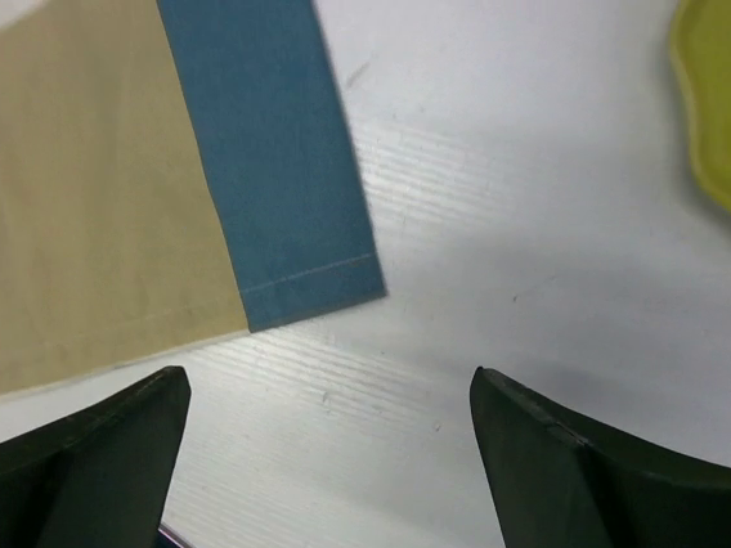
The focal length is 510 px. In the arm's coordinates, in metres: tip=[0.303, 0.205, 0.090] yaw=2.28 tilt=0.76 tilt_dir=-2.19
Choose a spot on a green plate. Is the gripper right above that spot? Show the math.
Green plate: pixel (707, 28)
Where the gripper would land: (371, 329)
Gap right in the picture ≈ 0.125 m
Gap up in the picture ≈ 0.115 m
Picture right, in the arm's axes = (cos(yaw), sin(yaw)) = (cos(2.28), sin(2.28)) = (-0.651, 0.759)
Picture up, in the arm's axes = (-sin(yaw), cos(yaw)) = (-0.759, -0.651)
Move = gap right × picture right + gap up × picture up = 0.125 × (-0.651, 0.759) + 0.115 × (-0.759, -0.651) = (-0.169, 0.020) m
Goal = tip + move = (0.303, 0.205) + (-0.169, 0.020) = (0.134, 0.225) m
Distance to move = √((-0.169)² + 0.020²) = 0.170 m
Lined up (within 0.02 m)? 0.170 ≥ 0.02, so no
